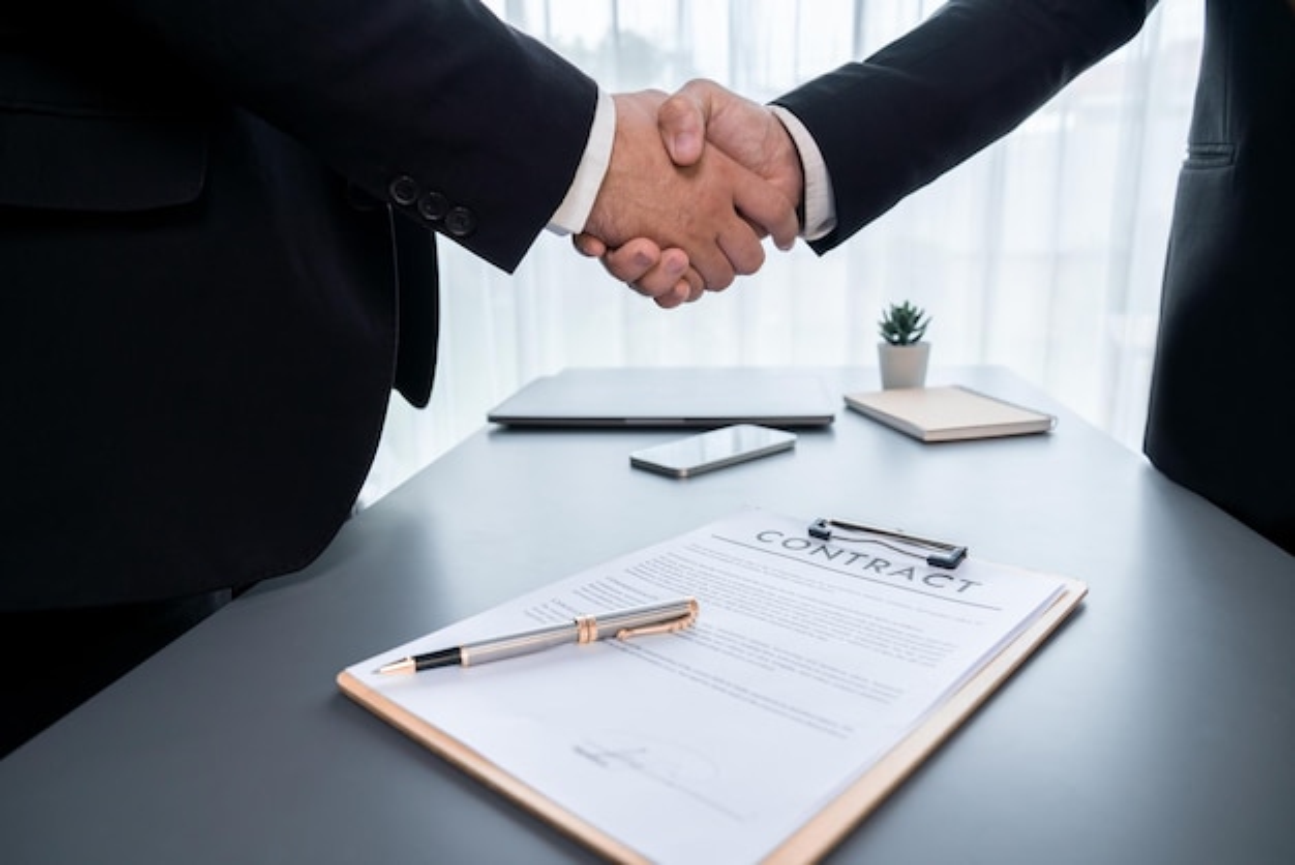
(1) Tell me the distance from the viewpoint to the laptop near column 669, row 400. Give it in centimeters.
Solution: 93.4
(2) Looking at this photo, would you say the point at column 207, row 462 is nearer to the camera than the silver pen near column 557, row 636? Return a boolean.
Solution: false
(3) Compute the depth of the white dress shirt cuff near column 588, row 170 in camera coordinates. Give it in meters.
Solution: 0.752
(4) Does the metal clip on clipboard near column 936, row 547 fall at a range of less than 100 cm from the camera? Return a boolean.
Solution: true
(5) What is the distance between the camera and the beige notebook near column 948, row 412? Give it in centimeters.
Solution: 85.7
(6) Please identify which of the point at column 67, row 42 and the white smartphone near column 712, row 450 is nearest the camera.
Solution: point at column 67, row 42
